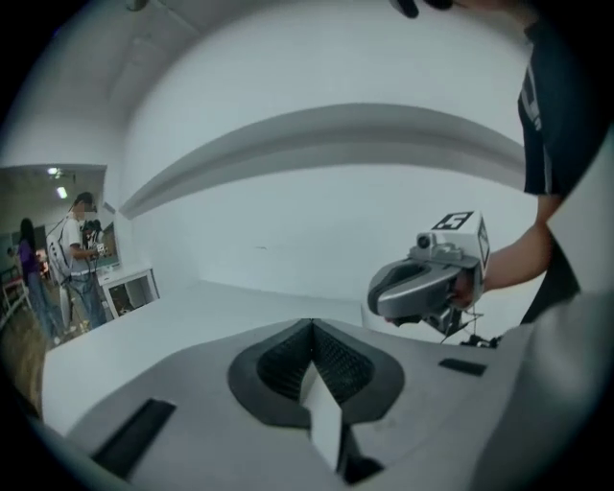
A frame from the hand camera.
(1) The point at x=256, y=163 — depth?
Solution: About 24.7 in
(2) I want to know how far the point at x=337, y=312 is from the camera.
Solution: About 21.4 in
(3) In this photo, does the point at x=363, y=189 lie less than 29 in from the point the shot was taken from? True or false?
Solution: True
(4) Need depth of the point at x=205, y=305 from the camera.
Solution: About 22.8 in
